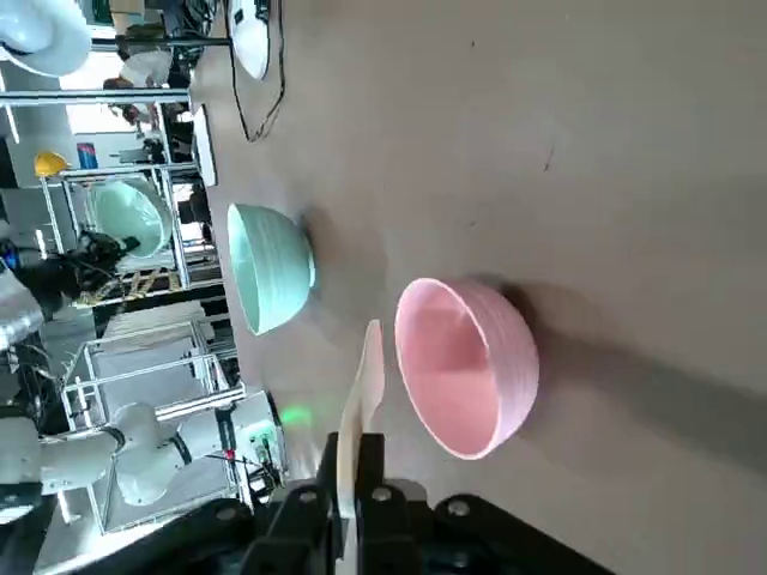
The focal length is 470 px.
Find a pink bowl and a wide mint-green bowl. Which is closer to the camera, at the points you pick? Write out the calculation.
Pink bowl: at (467, 353), depth ≈ 34.4 cm
Wide mint-green bowl: at (272, 260), depth ≈ 61.2 cm
Depths: 34.4 < 61.2
Closer: pink bowl
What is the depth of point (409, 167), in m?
0.399
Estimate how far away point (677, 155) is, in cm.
19.8
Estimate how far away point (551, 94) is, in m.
0.251
